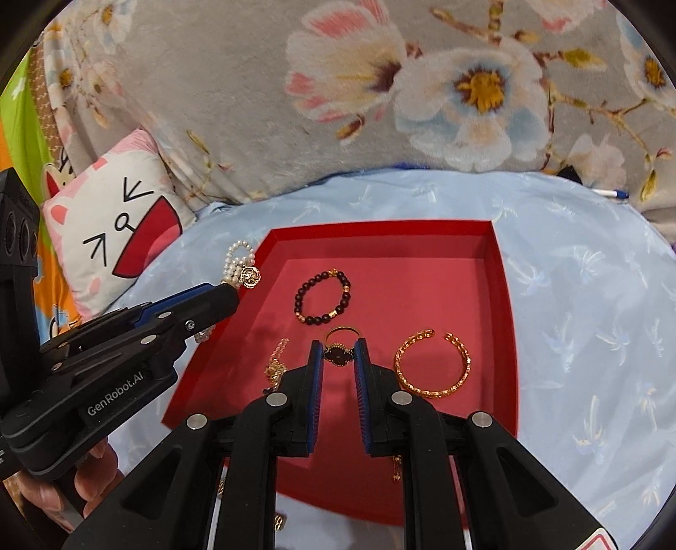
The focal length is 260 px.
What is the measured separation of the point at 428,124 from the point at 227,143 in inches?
13.34

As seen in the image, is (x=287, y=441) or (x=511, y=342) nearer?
(x=287, y=441)

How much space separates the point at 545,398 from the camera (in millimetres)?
138

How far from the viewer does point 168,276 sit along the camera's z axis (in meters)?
0.398

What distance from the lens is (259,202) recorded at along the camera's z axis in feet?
1.528

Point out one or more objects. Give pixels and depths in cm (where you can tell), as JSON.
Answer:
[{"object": "gold cuff bangle", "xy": [431, 364]}, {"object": "cartoon cushion", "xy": [118, 229], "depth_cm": 37.4}, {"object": "dark bead bracelet", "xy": [323, 298]}, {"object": "red tray", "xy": [505, 322], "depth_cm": 15.5}, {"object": "thin gold chain", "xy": [277, 366]}, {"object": "black clover", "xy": [338, 349], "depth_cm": 13.1}]

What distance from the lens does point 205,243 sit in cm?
41.0

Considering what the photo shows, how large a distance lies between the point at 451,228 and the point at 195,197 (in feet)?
1.883

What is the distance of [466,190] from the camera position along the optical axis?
0.292 meters

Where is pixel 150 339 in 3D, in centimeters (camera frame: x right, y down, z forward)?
(-7.1, 2.1, 7.8)

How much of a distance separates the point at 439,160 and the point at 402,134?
7.0 centimetres

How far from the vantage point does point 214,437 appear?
6.4cm

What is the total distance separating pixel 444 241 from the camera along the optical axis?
0.244m

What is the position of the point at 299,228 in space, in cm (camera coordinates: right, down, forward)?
(-4.5, -6.3, 28.7)

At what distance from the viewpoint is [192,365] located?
192 millimetres

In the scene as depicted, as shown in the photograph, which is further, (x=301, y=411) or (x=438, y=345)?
(x=438, y=345)

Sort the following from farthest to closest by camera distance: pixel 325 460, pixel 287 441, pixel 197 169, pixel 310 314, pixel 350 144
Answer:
pixel 197 169
pixel 350 144
pixel 310 314
pixel 325 460
pixel 287 441

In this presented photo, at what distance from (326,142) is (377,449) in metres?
0.405
